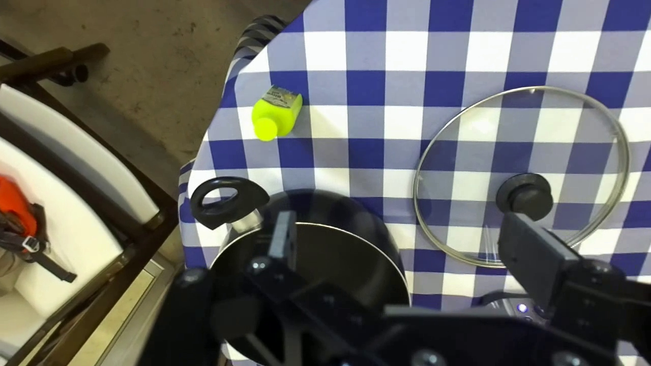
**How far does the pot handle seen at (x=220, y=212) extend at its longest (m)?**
Around 0.081 m, longest side.

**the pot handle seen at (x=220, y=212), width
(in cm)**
Close to 4.9 cm.

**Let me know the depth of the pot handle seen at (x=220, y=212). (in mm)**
That's 395 mm.

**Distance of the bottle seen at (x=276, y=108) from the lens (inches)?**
Around 13.6 in.

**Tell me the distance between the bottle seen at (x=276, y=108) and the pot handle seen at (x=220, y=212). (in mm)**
Best guess: 130 mm.

